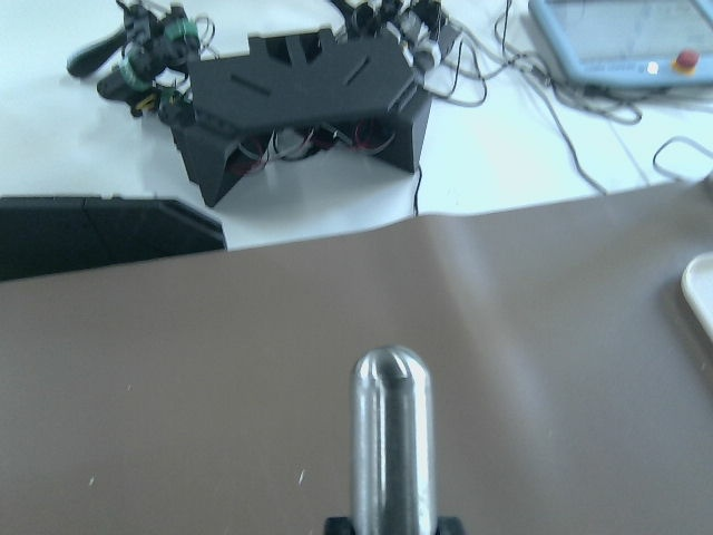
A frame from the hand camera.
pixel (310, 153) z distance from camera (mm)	564
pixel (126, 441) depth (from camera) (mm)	363
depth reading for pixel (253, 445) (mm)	366
